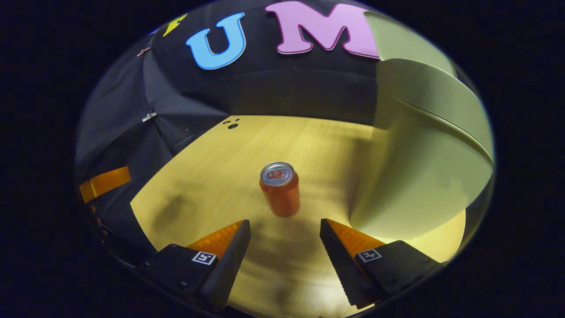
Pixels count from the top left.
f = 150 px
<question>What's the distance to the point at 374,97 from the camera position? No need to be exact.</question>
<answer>37 centimeters.</answer>
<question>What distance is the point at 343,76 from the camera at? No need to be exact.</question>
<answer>35 centimeters.</answer>
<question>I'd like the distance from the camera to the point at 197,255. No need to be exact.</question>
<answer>6 centimeters.</answer>
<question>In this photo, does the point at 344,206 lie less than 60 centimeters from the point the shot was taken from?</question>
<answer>Yep.</answer>
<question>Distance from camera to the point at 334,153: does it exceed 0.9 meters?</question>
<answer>Nope.</answer>
